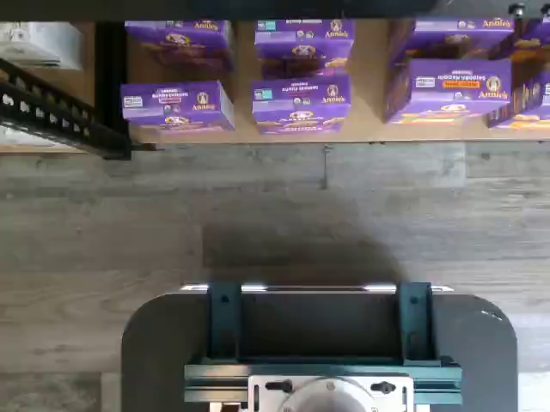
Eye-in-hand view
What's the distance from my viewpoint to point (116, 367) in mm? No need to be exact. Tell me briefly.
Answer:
It's roughly 1015 mm from the lens.
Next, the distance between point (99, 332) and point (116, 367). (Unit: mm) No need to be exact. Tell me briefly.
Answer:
76 mm
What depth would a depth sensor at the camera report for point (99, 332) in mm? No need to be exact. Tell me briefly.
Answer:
1015 mm.
